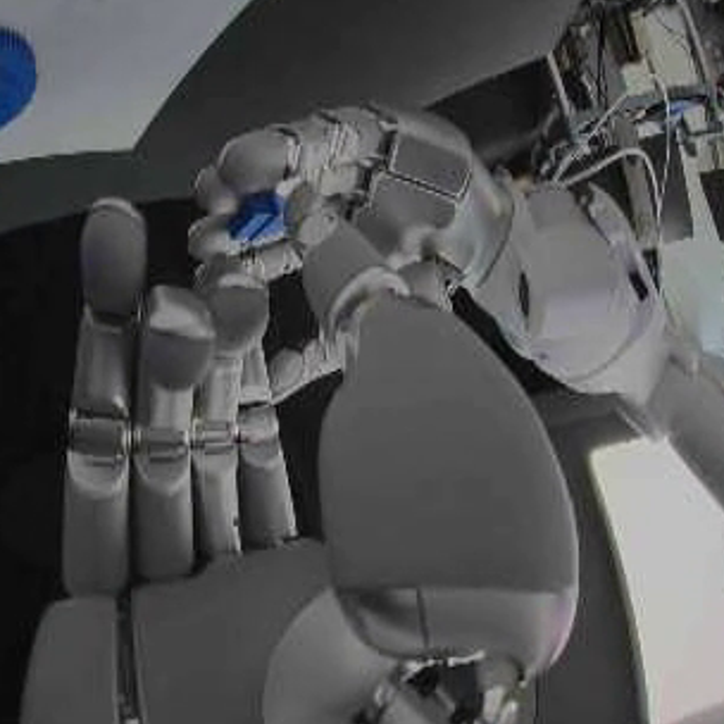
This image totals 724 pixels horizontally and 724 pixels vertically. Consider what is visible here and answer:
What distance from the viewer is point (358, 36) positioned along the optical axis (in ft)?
0.829

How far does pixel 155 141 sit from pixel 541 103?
52.33 inches

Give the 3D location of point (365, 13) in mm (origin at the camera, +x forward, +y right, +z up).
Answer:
(219, 16, 241)

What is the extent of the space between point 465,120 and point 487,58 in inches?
31.73

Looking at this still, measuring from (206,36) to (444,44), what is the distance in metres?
0.294

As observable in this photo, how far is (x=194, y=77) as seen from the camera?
19.0 centimetres

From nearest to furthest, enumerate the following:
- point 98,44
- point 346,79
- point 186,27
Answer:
point 98,44 < point 186,27 < point 346,79

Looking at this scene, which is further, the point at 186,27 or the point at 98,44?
the point at 186,27

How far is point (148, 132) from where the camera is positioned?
220 millimetres

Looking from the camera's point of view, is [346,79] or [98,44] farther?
[346,79]

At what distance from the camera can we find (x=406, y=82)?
1.298ft

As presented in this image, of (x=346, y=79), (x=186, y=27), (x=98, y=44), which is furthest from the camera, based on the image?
(x=346, y=79)

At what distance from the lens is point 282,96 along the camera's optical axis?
30.1 cm

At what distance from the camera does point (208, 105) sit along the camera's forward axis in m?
0.242

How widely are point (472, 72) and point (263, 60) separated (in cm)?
38.1

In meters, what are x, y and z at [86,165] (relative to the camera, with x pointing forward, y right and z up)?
(0.195, -0.239, 0.146)

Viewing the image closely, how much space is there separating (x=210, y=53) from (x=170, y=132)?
0.102 m

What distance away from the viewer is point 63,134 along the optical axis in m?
0.141

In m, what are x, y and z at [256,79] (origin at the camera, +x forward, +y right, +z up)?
(0.245, -0.089, 0.213)

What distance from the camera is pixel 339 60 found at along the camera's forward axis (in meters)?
0.281

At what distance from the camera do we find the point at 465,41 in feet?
1.072

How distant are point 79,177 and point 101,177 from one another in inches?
1.10
